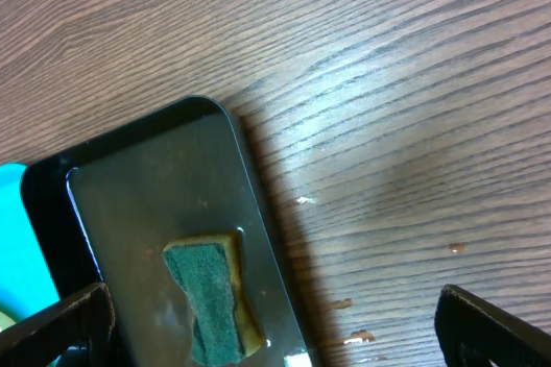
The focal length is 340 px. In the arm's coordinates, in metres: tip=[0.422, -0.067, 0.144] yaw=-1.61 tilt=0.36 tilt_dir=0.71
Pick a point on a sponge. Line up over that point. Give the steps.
Sponge: at (202, 258)
Going straight down, the gripper lands at: (326, 193)
Error right in the image ≈ -0.084 m
Error up in the image ≈ -0.047 m
Image right, in the arm's axes = (cos(yaw), sin(yaw)) = (cos(-1.61), sin(-1.61)) = (-0.039, -0.999)
Image up, in the arm's axes = (-sin(yaw), cos(yaw)) = (0.999, -0.039)
Move = error right * image right + error up * image up = -0.084 * (-0.039, -0.999) + (-0.047) * (0.999, -0.039) = (-0.044, 0.086) m
Goal = tip + move = (0.422, -0.067) + (-0.044, 0.086) = (0.378, 0.019) m
Distance to move = sqrt((-0.044)^2 + 0.086^2) = 0.097 m
Lined up before moving (within 0.02 m)? 0.097 >= 0.02, so no
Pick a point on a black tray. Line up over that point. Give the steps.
Black tray: at (156, 182)
Going straight down, the gripper lands at: (326, 193)
Error right in the image ≈ -0.135 m
Error up in the image ≈ 0.001 m
Image right, in the arm's axes = (cos(yaw), sin(yaw)) = (cos(-1.61), sin(-1.61)) = (-0.039, -0.999)
Image up, in the arm's axes = (-sin(yaw), cos(yaw)) = (0.999, -0.039)
Move = error right * image right + error up * image up = -0.135 * (-0.039, -0.999) + 0.001 * (0.999, -0.039) = (0.006, 0.135) m
Goal = tip + move = (0.422, -0.067) + (0.006, 0.135) = (0.428, 0.068) m
Distance to move = sqrt(0.006^2 + 0.135^2) = 0.135 m
Lined up before moving (within 0.02 m)? 0.135 >= 0.02, so no
